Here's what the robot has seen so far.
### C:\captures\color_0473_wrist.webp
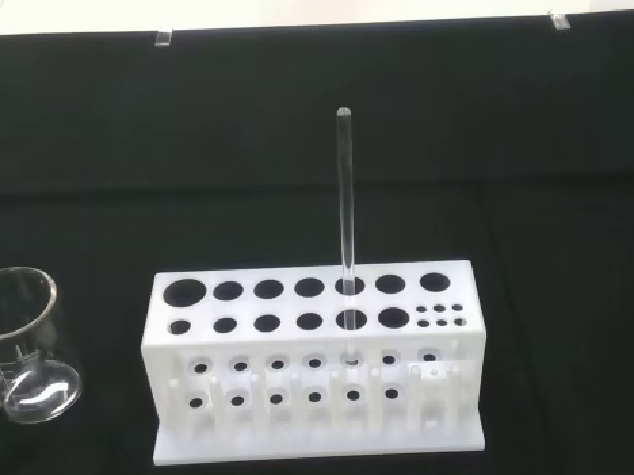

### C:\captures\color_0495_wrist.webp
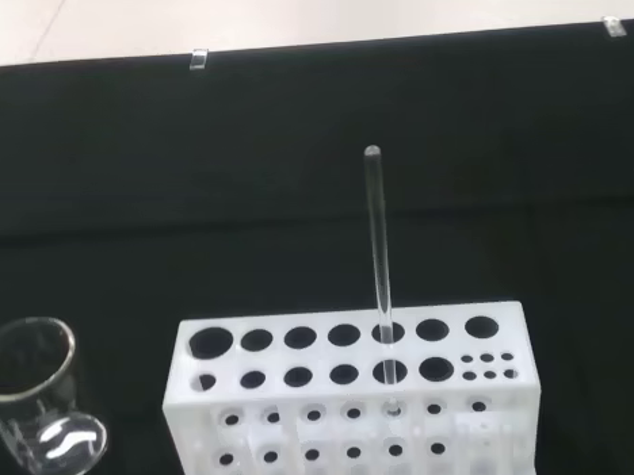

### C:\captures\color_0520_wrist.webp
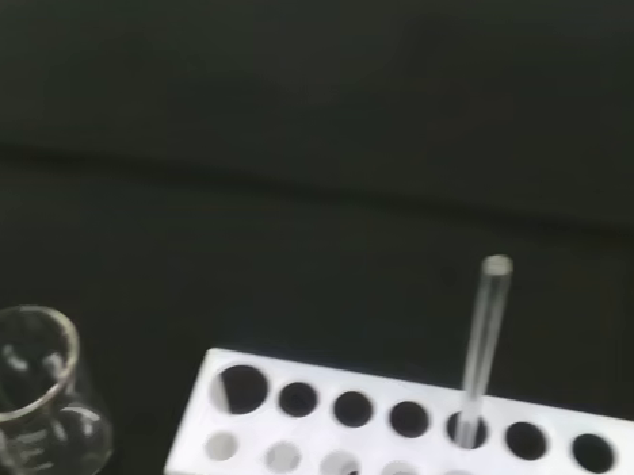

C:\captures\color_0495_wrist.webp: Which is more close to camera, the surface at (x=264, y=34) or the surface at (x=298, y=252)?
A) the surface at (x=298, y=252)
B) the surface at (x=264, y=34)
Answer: A) the surface at (x=298, y=252)
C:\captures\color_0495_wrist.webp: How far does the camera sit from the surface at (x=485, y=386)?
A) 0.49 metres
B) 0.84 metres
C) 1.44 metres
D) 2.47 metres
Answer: A) 0.49 metres
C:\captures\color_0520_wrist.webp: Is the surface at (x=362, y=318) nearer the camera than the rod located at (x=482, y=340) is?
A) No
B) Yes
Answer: A) No
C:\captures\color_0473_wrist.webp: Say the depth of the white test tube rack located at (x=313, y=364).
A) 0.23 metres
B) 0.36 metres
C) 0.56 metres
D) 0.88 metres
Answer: C) 0.56 metres
